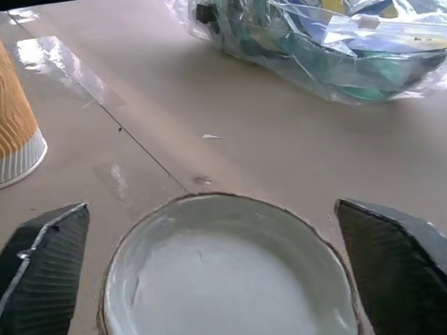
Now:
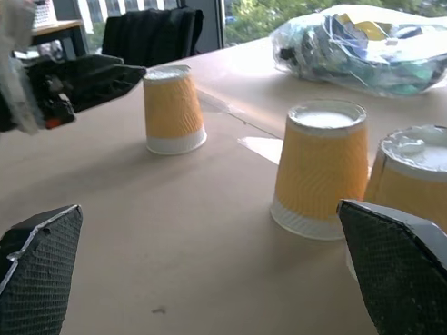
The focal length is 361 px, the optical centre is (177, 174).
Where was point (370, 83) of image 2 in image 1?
[319, 77]
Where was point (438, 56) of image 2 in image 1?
[424, 52]
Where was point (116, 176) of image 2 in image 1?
out of view
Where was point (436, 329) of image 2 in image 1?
on the gripper
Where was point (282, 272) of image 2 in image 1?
out of view
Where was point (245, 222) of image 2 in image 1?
out of view
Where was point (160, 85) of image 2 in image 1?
out of view
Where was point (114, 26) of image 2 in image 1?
out of view
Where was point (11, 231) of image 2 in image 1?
on the gripper
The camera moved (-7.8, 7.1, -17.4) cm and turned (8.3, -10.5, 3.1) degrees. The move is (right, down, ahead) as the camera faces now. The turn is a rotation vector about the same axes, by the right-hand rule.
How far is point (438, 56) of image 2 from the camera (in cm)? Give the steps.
Same point in image 1: (424, 52)
Lens distortion: too large to triangulate
Estimated depth: about 40.9 cm
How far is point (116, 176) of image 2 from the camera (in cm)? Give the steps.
Same point in image 1: out of view, so can't triangulate
Estimated depth: about 38.0 cm
